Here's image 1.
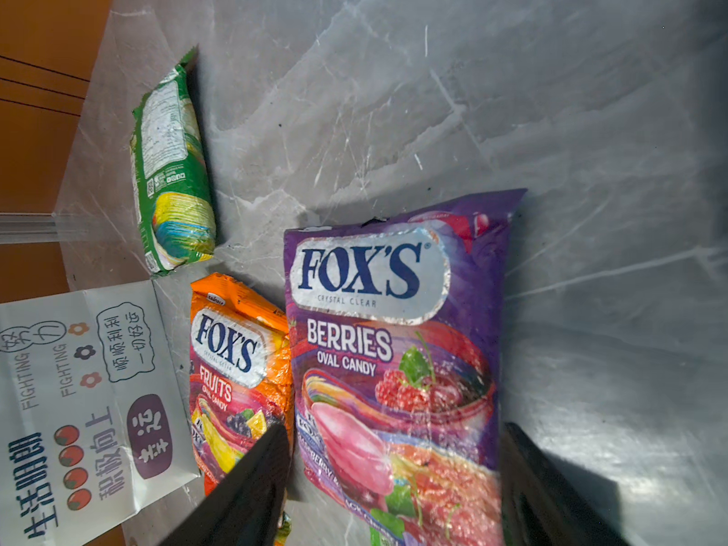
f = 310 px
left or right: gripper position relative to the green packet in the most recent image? Right.
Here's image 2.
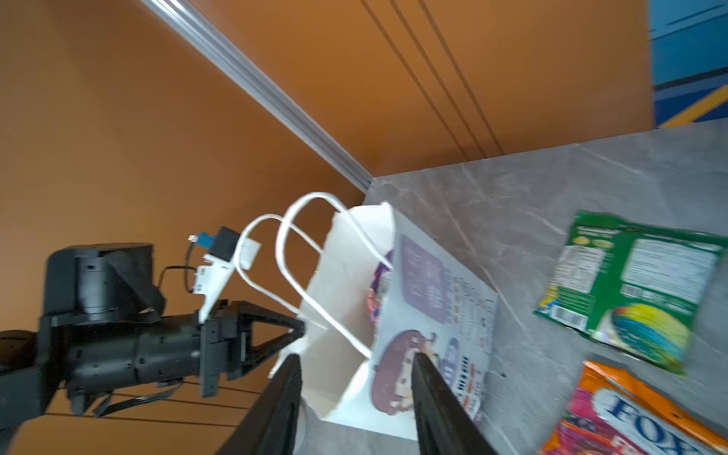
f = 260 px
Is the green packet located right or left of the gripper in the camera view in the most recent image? Right.
